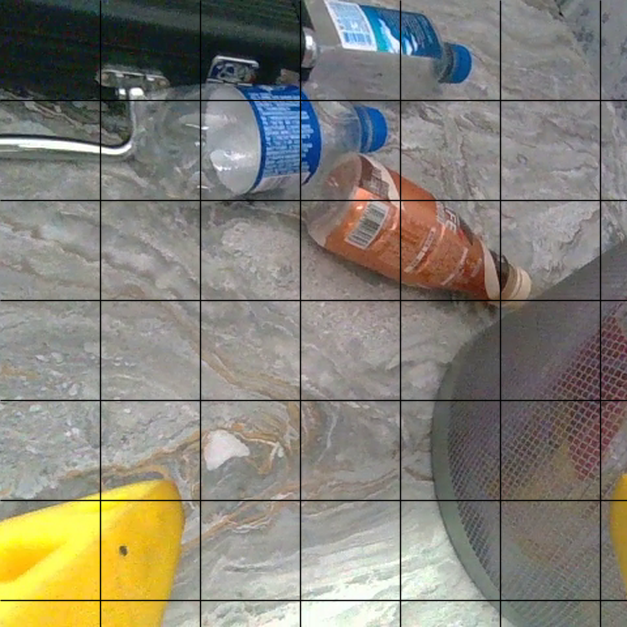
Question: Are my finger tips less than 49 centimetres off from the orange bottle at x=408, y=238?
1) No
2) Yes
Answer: 2

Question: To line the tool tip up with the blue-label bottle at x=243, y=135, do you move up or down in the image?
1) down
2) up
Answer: 2

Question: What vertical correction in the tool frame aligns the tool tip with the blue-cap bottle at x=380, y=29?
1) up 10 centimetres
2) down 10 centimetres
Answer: 1

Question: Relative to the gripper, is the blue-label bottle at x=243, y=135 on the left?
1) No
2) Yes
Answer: 2

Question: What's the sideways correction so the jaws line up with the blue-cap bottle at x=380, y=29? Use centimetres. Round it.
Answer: Left 1 centimetre.

